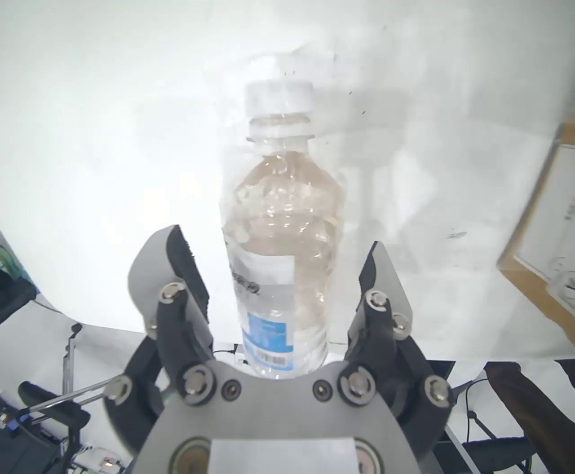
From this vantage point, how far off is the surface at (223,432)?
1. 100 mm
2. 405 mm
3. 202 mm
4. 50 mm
4
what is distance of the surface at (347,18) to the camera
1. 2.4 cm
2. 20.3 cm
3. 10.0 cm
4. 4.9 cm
3
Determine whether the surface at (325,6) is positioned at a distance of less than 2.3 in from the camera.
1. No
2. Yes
1
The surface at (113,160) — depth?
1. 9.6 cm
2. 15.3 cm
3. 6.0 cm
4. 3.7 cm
2
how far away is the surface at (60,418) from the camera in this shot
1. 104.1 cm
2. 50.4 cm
1
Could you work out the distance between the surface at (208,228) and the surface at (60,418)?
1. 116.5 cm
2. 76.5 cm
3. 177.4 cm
3
